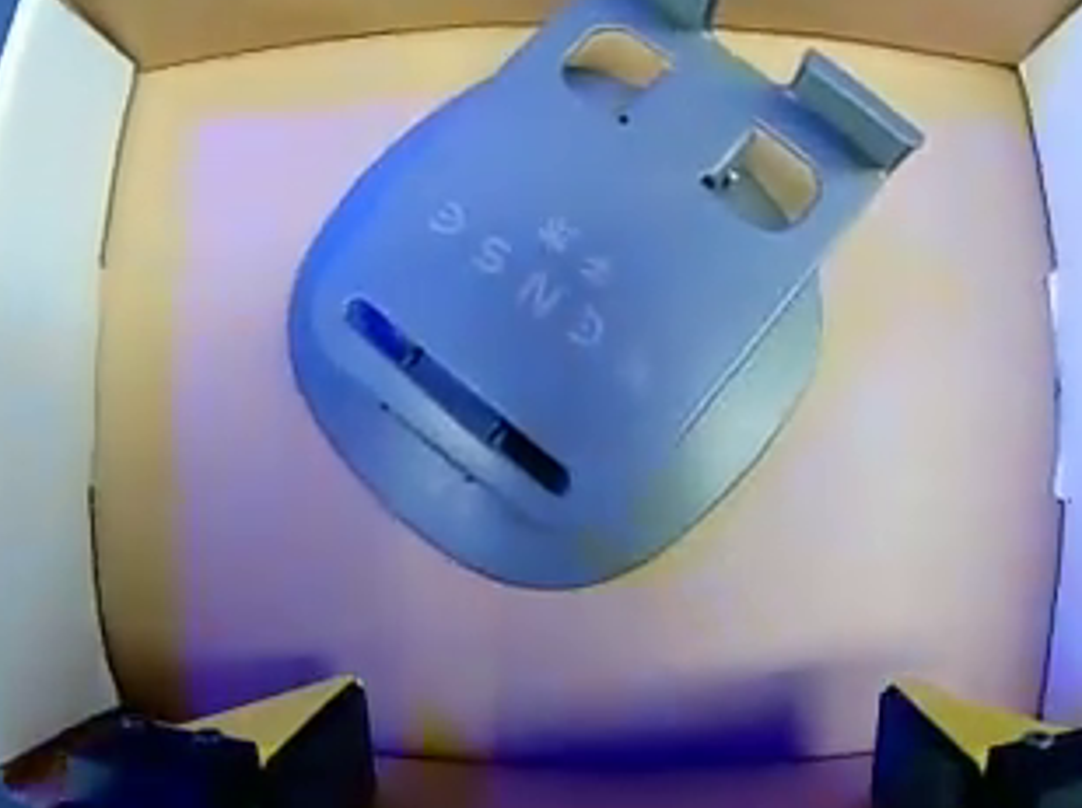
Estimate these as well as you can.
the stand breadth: 7 centimeters.
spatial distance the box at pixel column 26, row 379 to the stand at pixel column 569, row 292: 10 centimeters.
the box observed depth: 10 centimeters.
